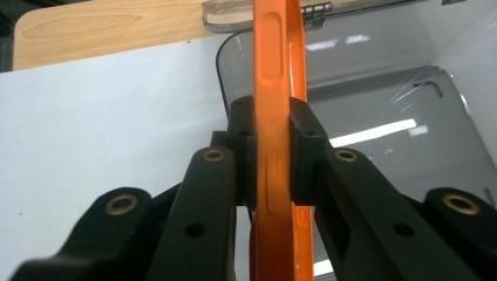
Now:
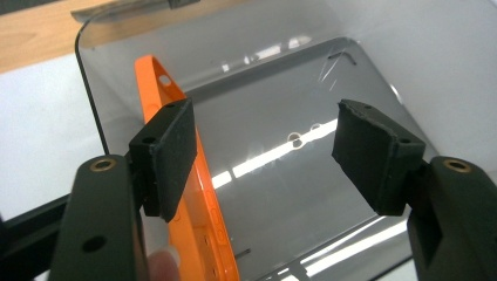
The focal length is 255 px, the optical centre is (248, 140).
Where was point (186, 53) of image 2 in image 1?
hidden
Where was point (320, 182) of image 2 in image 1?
hidden
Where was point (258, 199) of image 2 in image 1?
hidden
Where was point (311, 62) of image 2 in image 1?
[396, 87]
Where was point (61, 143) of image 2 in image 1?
[159, 125]
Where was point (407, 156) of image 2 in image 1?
on the gripper
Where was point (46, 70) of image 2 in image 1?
[151, 56]
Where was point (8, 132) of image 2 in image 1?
[118, 108]
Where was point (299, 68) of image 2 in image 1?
[383, 91]
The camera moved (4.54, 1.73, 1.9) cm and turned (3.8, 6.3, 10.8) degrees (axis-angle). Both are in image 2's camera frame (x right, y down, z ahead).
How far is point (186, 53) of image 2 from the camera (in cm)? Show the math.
Same point in image 1: hidden, so can't triangulate
Depth: about 24.3 cm
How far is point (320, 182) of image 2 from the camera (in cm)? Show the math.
Same point in image 1: hidden, so can't triangulate
Depth: about 20.7 cm
